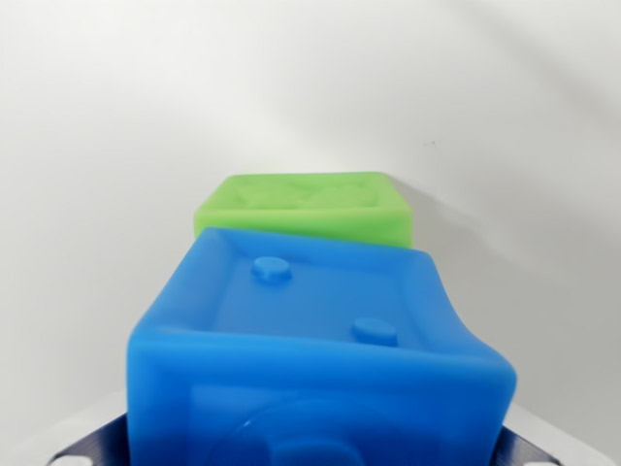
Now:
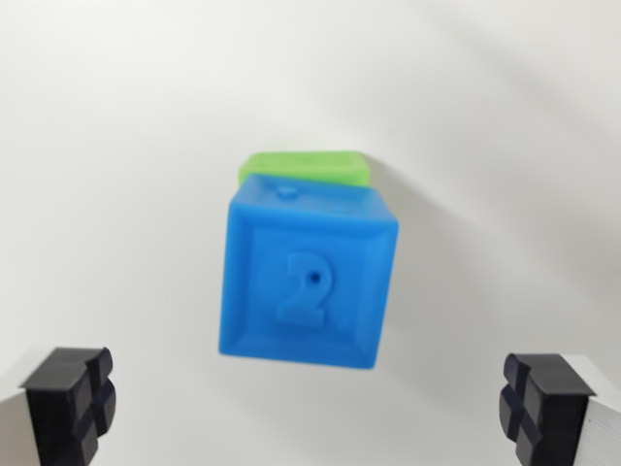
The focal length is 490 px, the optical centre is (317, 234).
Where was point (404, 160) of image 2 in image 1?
[452, 184]
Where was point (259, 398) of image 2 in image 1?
out of view
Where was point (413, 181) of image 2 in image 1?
[466, 214]
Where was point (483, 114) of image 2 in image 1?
[575, 113]
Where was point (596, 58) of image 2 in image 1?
out of view
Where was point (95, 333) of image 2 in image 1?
[7, 434]
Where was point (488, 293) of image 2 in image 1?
[572, 373]
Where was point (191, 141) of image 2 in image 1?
[130, 160]
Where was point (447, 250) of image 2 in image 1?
[514, 314]
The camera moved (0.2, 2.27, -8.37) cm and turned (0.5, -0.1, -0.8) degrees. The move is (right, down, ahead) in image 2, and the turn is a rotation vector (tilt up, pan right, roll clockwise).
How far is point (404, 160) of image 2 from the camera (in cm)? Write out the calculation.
Same point in image 1: (452, 184)
Lens distortion: small
Without the rotation = (452, 184) rotated by (-0.5, 0.1, 0.8) degrees = (453, 190)
Shift in x = 453 - 404 = 49 px
Pixels from centre = 453 - 317 = 136 px
Depth = (focal length · move right - pixels from centre · move ahead) / shift = (490 · 0.2 - 136 · (-8.37)) / 49 = (98 - (-1138.32)) / 49 = 1236.32 / 49 = 25.2 cm
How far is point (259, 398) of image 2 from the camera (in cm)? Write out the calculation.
Same point in image 1: out of view, so can't triangulate
Depth by eye ≈ 28.7 cm
